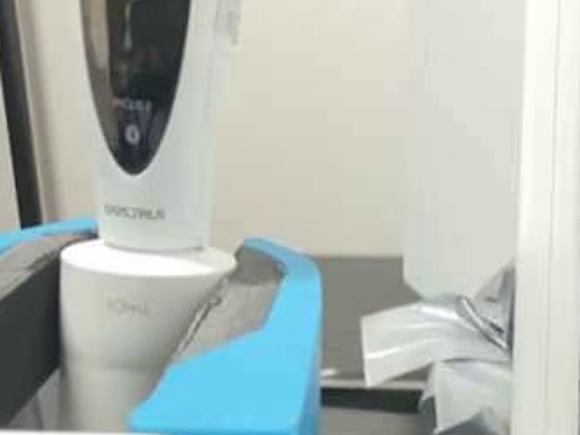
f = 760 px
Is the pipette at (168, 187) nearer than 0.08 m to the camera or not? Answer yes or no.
no
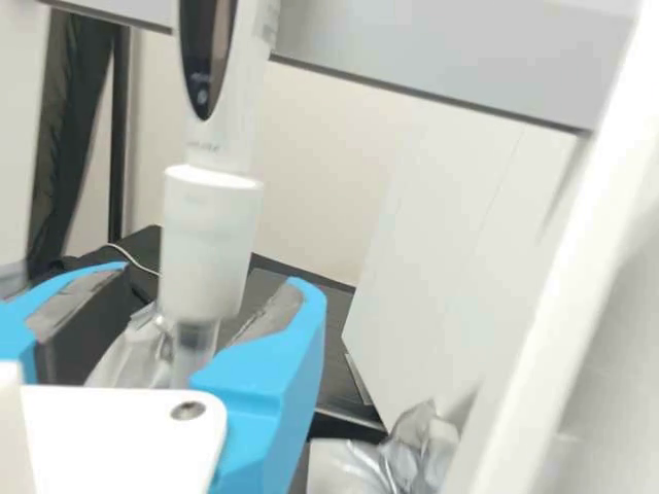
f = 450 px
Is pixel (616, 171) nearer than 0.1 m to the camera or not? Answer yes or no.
no
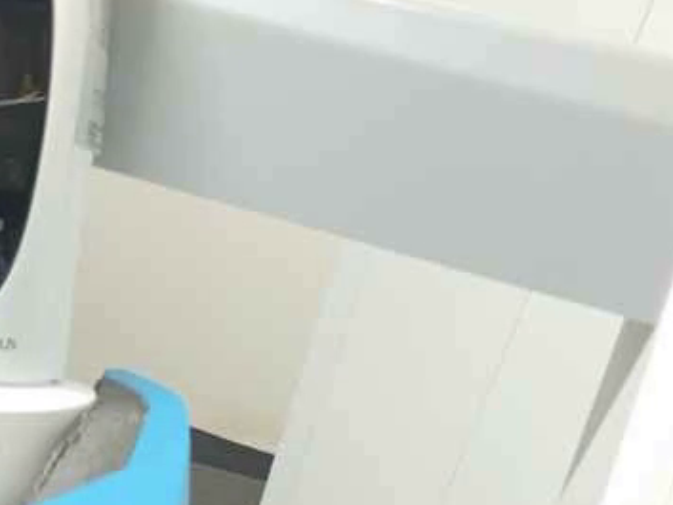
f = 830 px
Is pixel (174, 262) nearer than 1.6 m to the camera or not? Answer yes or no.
yes
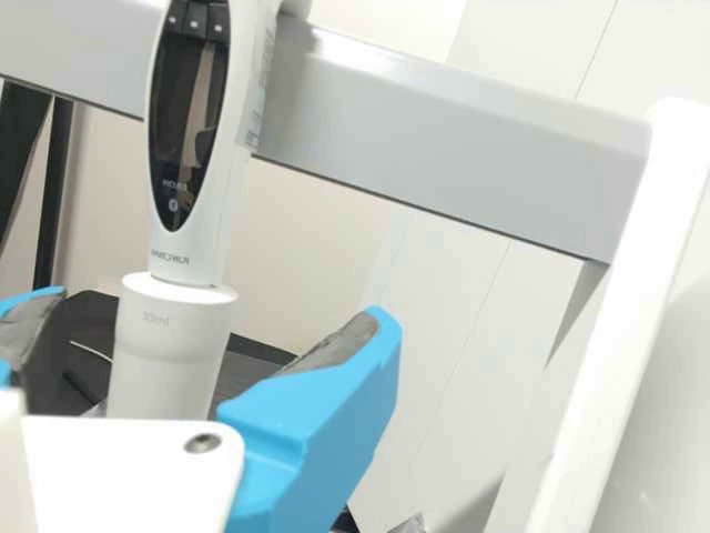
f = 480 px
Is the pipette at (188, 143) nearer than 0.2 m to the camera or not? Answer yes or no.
yes
